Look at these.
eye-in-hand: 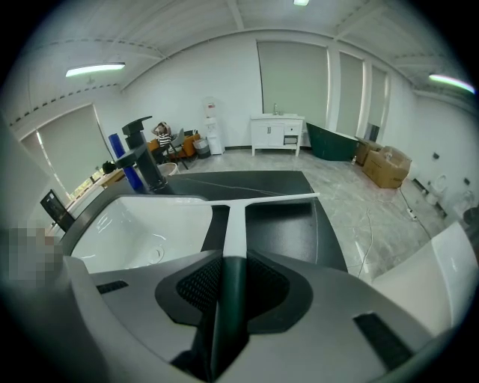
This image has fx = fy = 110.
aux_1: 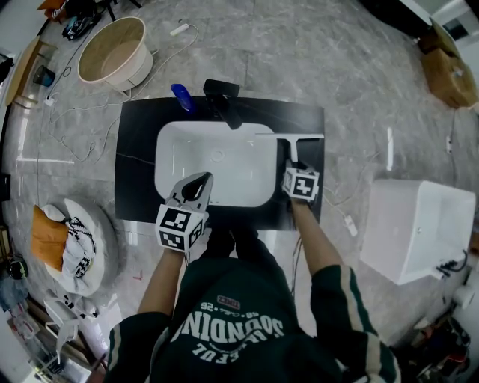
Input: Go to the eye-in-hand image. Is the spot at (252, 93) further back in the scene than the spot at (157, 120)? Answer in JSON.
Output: {"value": false}
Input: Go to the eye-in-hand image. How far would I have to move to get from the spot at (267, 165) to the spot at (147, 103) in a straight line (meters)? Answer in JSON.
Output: {"value_m": 3.54}
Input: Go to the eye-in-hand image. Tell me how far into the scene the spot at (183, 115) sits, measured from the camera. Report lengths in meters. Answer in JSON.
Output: {"value_m": 2.28}
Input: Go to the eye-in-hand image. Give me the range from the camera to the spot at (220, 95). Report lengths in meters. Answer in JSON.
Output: {"value_m": 1.94}
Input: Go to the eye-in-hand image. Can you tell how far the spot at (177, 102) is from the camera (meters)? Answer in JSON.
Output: {"value_m": 2.06}
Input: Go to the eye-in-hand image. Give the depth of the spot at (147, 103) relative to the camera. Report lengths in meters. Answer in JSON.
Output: {"value_m": 2.06}
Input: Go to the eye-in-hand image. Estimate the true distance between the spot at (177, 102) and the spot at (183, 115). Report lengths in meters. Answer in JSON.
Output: {"value_m": 0.35}
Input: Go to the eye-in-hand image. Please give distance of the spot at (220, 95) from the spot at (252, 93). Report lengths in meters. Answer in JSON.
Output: {"value_m": 0.68}
